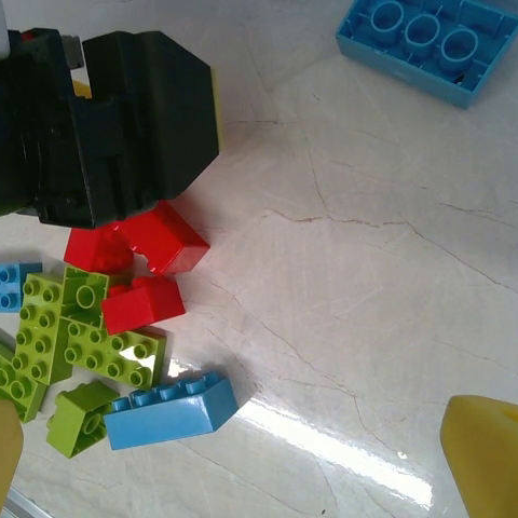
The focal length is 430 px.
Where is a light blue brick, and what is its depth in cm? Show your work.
Position in the image: (173, 409)
Edge pixels: (106, 428), (234, 396)
Size in the image = √((234 - 106)² + (428 - 396)²) = 132 px
True size ≈ 7.0 cm
Distance from the camera = focal length · true size / size in the image = 430 · 7.0 / 132 = 22.8 cm
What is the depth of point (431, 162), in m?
0.191
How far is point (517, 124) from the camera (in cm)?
17.8
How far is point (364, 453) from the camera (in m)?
0.204
